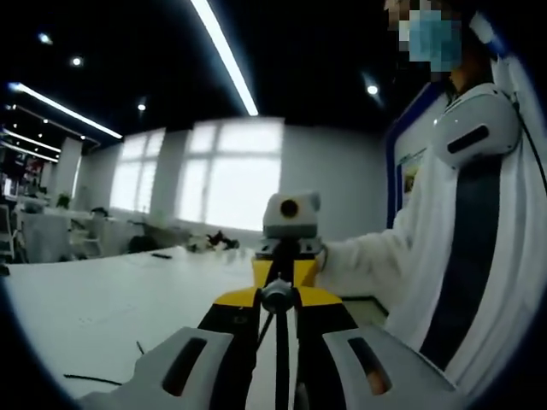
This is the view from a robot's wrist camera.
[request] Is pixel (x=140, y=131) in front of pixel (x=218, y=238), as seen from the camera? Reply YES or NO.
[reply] NO
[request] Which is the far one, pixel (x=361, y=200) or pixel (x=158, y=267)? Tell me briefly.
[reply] Pixel (x=361, y=200) is deeper.
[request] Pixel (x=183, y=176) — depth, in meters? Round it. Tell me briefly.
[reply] Approximately 2.7 m.
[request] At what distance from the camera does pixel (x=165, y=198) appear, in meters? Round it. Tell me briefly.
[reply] Maybe 2.7 m.
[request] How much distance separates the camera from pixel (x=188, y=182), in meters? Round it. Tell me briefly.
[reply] Estimated at 2.6 m.
